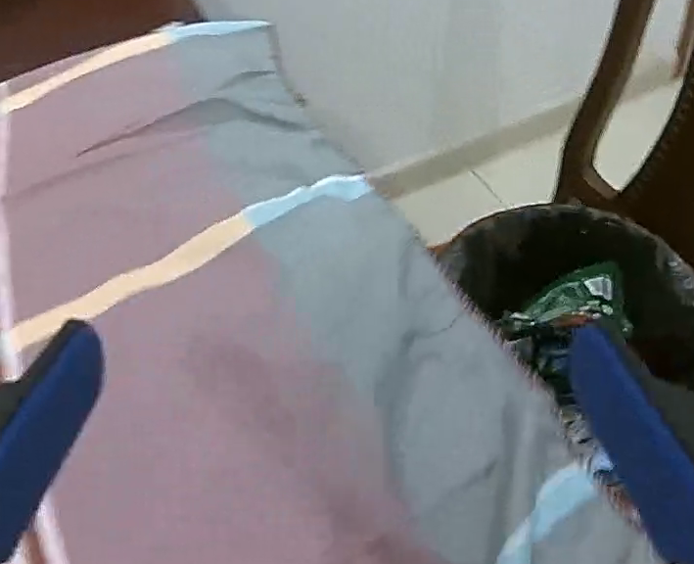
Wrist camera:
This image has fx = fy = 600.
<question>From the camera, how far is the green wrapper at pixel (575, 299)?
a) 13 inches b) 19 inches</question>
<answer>b)</answer>
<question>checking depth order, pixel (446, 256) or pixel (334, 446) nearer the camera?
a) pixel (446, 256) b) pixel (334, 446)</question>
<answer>b)</answer>
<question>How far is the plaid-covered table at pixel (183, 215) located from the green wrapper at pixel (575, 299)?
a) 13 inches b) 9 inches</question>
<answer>a)</answer>
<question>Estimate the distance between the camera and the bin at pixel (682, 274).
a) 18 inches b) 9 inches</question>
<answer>a)</answer>
